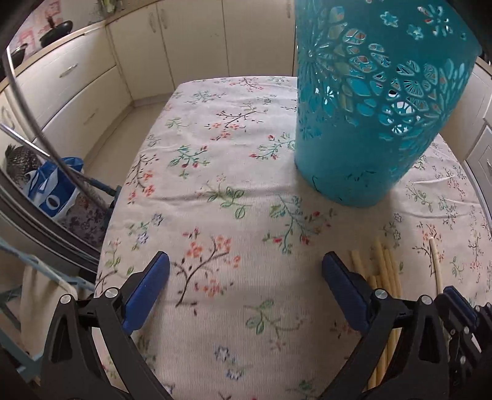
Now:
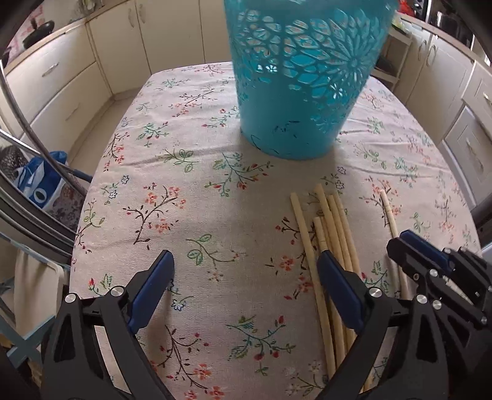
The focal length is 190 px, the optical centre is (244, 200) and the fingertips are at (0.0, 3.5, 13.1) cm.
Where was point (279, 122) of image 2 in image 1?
[354, 170]
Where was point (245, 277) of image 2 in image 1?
[308, 343]
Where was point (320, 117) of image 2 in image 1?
[397, 167]
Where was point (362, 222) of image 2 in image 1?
[413, 275]
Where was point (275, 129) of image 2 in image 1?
[348, 176]
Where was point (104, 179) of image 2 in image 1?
[130, 214]
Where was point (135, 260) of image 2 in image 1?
[178, 325]
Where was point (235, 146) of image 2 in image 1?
[292, 187]
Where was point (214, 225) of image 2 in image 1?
[276, 289]
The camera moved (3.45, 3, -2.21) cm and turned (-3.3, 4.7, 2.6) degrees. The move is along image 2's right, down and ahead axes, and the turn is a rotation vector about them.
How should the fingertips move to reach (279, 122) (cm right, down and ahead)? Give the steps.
Same point in image 1: (354, 170)
Lens distortion: too large to triangulate
Depth ≈ 13.2 cm
Right of the camera ≈ 2.6 cm
Down from the camera ≈ -5.8 cm
From the fingertips = (right, down, depth) - fingertips = (2.6, -5.8, 13.2) - (0.0, 3.5, 13.1) = (2.6, -9.3, 0.1) cm
Between the fingers? no
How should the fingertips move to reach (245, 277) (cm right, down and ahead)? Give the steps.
Same point in image 1: (308, 343)
Lens distortion: too large to triangulate
Depth ≈ 11.4 cm
Right of the camera ≈ 0.1 cm
Down from the camera ≈ 4.9 cm
From the fingertips = (right, down, depth) - fingertips = (0.1, 4.9, 11.4) - (0.0, 3.5, 13.1) = (0.1, 1.4, -1.7) cm
Between the fingers? yes
